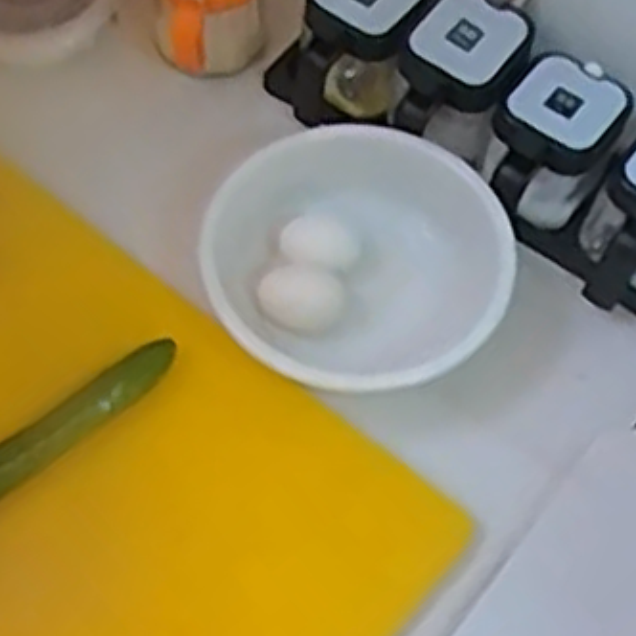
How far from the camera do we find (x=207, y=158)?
34.59 inches

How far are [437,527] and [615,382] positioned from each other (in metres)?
0.155

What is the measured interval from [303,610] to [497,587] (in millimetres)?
117

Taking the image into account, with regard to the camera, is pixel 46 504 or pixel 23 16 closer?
pixel 46 504

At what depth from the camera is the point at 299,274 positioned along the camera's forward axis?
2.483 feet

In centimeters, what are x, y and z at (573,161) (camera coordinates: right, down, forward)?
(16.1, -9.9, 74.7)

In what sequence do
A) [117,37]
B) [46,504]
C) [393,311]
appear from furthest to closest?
[117,37], [393,311], [46,504]

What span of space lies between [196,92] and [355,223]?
18.8cm

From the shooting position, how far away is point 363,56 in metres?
0.785

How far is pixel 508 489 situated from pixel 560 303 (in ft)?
0.477

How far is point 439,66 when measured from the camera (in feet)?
2.456

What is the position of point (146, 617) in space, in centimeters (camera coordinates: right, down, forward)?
(-10.4, 18.4, 67.6)

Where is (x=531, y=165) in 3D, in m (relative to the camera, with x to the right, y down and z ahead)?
(0.132, -0.094, 0.727)

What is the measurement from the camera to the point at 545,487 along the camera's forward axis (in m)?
0.700

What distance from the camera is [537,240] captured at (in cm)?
79.9

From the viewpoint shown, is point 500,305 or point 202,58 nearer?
point 500,305

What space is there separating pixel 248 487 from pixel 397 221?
20.0 centimetres

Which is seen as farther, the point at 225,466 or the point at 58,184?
the point at 58,184

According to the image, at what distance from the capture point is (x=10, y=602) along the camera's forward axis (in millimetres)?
657

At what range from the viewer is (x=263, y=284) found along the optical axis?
0.755m

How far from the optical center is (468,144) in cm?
79.1

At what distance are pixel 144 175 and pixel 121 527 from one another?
1.053 ft

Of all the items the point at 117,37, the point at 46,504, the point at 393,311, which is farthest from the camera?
the point at 117,37
